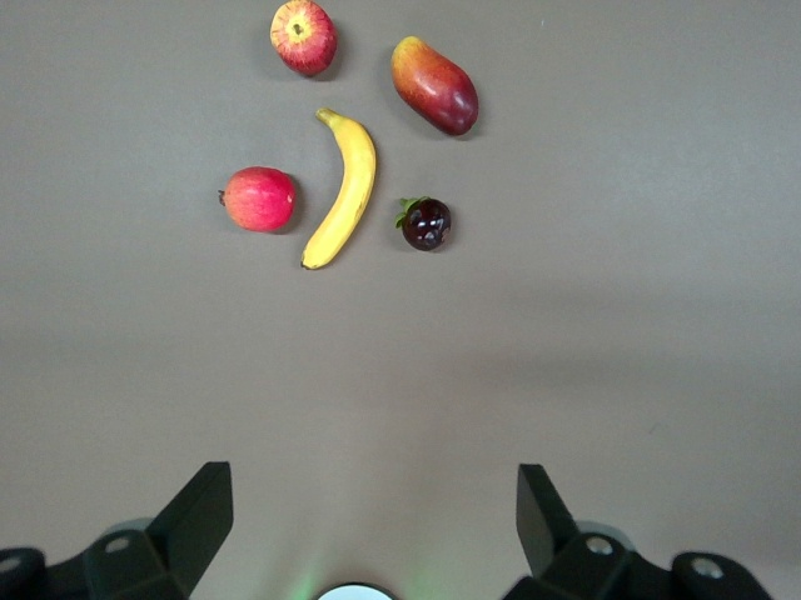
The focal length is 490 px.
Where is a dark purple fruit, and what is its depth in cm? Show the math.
Position in the image: (423, 221)
Edge pixels: (423, 196), (423, 250)
Span in the image = 250 − 196 = 54 px
Actual span ≈ 6.3 cm
Depth = focal length × actual span ÷ span in the image = 490 × 6.3 ÷ 54 = 57.2 cm
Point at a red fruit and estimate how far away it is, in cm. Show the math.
Position in the image: (257, 196)
Edge pixels: (219, 199), (294, 199)
Span in the image = 294 − 219 = 75 px
Actual span ≈ 8.6 cm
Depth = focal length × actual span ÷ span in the image = 490 × 8.6 ÷ 75 = 56.2 cm
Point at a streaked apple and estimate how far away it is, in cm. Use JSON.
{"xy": [302, 31], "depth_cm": 51.1}
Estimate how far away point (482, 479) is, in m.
0.665
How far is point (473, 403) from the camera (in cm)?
64.4
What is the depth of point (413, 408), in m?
0.648
